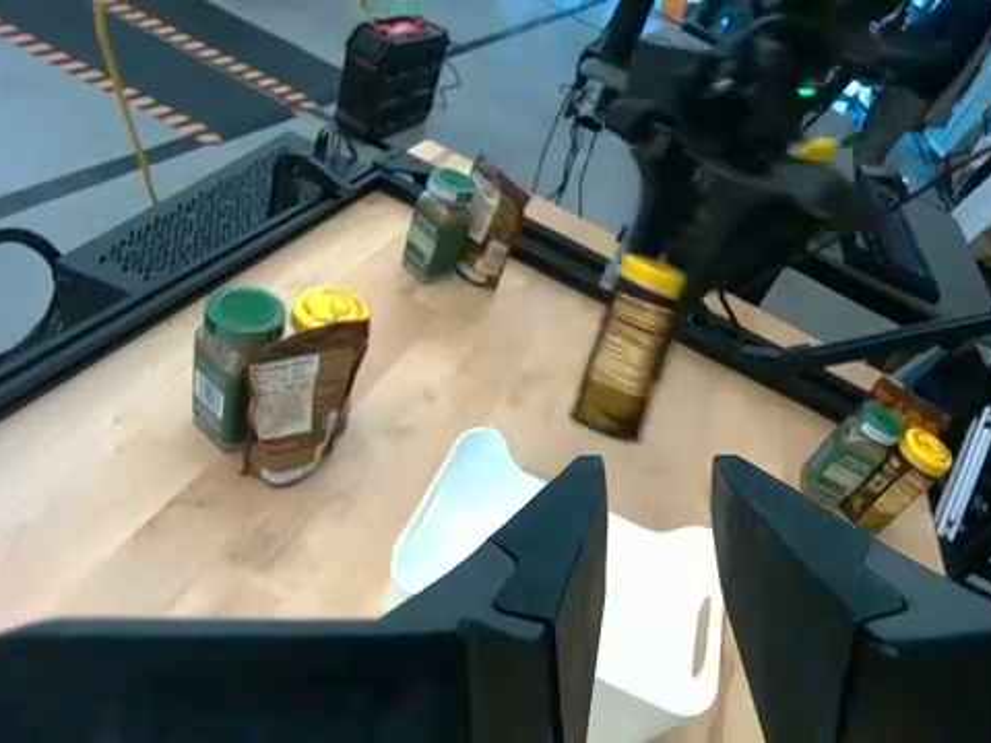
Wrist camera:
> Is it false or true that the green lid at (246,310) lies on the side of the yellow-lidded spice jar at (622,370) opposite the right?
true
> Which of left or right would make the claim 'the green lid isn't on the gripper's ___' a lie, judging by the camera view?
left
